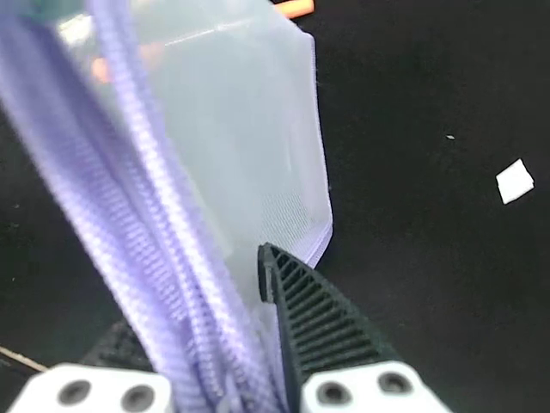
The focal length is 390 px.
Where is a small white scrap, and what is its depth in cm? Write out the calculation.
Pixel: (515, 181)
Edges: (499, 191), (529, 171)
Apparent size = √((529 − 499)² + (191 − 171)²) = 36 px
True size ≈ 2.4 cm
Depth = focal length × true size ÷ apparent size = 390 × 2.4 ÷ 36 = 26.0 cm
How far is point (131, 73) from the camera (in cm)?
9.8
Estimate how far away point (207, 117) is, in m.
0.215
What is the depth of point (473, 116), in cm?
25.8
